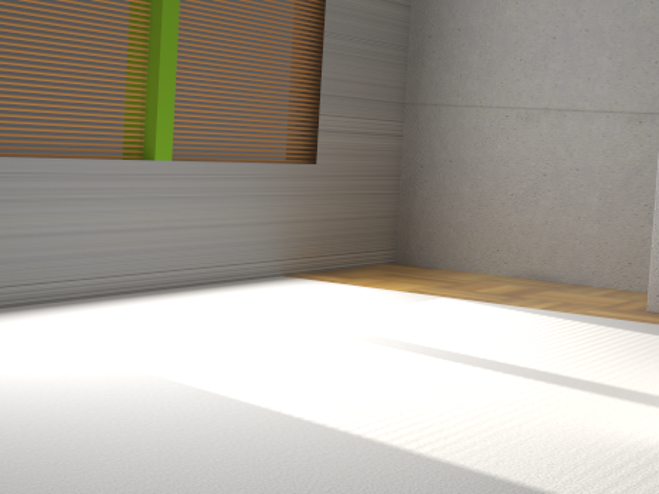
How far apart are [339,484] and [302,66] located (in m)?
4.79

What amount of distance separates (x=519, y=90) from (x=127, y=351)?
13.7 feet

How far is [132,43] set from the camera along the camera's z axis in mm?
6391

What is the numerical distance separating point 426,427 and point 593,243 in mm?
4413

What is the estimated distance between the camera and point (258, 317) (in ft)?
18.8

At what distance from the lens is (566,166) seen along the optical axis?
7.95 metres

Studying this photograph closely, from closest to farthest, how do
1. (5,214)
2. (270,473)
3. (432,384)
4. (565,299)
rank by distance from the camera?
(270,473) < (432,384) < (5,214) < (565,299)

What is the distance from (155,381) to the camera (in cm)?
416

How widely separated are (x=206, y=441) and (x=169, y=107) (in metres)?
3.28

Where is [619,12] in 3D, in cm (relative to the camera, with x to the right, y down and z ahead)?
(178, -144, 773)

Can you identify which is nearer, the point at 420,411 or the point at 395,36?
the point at 420,411

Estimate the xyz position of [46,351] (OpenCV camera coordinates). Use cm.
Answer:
(-102, 38, 458)

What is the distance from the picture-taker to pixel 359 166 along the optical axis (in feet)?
26.5

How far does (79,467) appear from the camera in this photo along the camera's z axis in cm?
308

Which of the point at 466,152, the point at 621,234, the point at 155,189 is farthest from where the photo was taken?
the point at 466,152

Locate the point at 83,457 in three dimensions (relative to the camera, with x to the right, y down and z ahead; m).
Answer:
(-0.61, 0.53, 3.17)

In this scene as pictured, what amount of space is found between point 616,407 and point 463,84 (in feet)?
14.5

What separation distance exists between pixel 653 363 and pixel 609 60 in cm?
315

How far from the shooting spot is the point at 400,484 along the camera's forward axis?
3.09 meters

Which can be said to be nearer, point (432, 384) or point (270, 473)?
point (270, 473)

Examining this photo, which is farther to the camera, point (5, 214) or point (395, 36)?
point (395, 36)

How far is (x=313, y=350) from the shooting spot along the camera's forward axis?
16.2 feet

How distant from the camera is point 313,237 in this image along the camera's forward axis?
7.70 m
